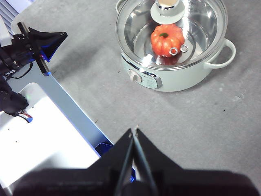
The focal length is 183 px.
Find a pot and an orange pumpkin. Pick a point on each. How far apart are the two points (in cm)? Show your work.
Pot: pixel (179, 78), depth ≈ 39.6 cm
Orange pumpkin: pixel (167, 39), depth ≈ 42.7 cm
Offset across the image ≈ 9.4 cm
Depth offset = 42.7 − 39.6 = 3.1 cm
Total distance = √(offset across the image² + depth offset²) = √(9.4² + 3.1²) = 9.9 cm
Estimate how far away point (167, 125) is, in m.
0.463
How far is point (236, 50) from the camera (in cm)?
49.6
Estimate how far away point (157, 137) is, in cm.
45.7
